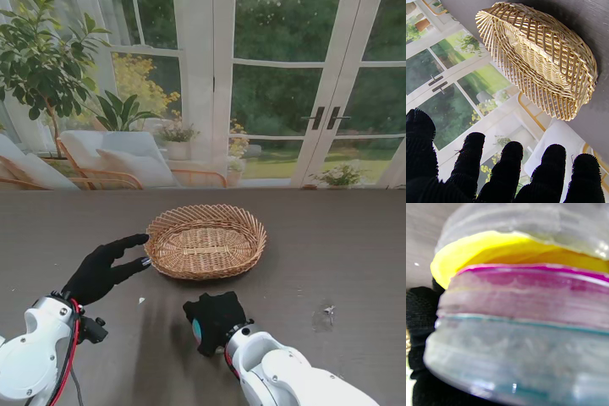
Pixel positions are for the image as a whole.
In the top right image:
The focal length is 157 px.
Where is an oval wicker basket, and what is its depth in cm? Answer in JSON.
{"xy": [539, 59], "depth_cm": 35.9}
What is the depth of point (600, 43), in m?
0.216
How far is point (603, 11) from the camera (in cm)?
18.7
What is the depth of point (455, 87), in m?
0.686
